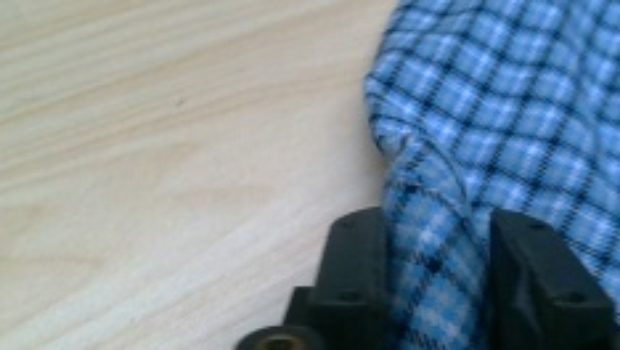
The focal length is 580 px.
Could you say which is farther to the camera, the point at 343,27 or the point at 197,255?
the point at 343,27

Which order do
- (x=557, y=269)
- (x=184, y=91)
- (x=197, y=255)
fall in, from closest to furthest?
1. (x=557, y=269)
2. (x=197, y=255)
3. (x=184, y=91)

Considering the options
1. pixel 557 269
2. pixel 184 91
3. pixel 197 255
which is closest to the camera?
pixel 557 269

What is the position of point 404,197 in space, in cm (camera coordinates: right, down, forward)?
(1.6, 0.4, 9.7)

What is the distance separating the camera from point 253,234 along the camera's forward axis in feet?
0.442

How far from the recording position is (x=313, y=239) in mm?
132

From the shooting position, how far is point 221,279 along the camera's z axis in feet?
0.423

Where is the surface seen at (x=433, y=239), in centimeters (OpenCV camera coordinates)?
(2.0, 1.0, 9.1)

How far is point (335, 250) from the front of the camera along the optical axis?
3.46 inches

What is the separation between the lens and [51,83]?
17.0 cm

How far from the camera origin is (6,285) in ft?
0.441

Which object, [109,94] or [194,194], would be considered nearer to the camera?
[194,194]

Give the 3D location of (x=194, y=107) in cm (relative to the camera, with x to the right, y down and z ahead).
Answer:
(-3.0, -1.7, 15.9)

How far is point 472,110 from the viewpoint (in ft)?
0.457

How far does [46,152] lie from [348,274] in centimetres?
10.6

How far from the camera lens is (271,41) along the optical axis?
0.562 feet

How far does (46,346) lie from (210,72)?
8.1cm

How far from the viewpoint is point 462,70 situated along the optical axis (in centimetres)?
14.3

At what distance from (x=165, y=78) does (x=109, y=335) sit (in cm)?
7.3

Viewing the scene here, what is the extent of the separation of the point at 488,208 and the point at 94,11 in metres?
0.135

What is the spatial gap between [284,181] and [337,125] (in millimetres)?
21

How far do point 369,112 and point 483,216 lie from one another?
0.046m

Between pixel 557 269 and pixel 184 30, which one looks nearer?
pixel 557 269
